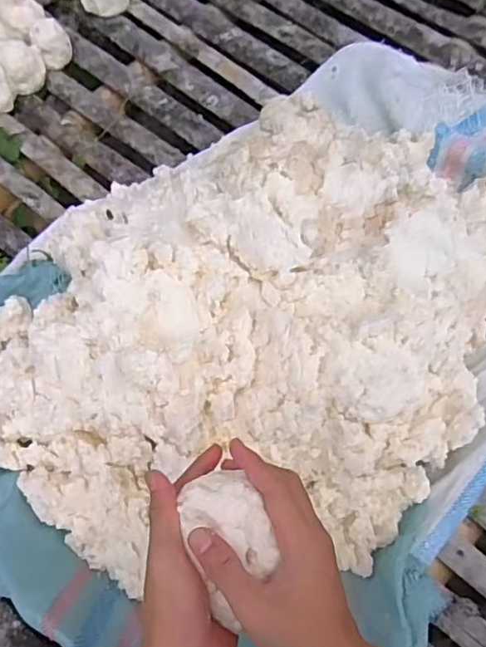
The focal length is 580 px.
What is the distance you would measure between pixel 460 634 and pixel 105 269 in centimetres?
54.1

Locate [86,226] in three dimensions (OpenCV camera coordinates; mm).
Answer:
(-206, -123, 777)

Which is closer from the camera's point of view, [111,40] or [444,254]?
[444,254]

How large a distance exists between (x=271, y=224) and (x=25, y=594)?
18.11 inches

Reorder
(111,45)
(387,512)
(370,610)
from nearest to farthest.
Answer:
(370,610), (387,512), (111,45)

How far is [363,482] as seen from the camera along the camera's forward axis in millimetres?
614

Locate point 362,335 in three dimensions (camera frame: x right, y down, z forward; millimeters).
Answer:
(122, 16, 610)

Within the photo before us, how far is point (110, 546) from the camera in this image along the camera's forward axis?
22.35 inches

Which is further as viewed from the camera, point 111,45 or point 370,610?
point 111,45

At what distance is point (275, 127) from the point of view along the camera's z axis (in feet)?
2.356

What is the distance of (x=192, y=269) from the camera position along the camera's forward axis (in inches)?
25.91

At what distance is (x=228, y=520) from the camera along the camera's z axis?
36.8 centimetres

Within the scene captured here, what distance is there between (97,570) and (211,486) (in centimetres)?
26.9

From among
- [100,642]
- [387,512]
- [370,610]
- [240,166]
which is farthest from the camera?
[240,166]

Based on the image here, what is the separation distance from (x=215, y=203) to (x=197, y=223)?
3.1 centimetres

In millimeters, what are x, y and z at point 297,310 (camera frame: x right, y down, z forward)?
(58, -11, 647)

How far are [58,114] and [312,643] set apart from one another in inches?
34.36

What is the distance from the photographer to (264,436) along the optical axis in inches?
23.83

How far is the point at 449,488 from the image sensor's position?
0.629m

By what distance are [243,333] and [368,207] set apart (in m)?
0.209

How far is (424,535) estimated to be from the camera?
607mm

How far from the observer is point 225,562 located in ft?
1.120

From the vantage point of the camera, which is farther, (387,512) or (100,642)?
(387,512)
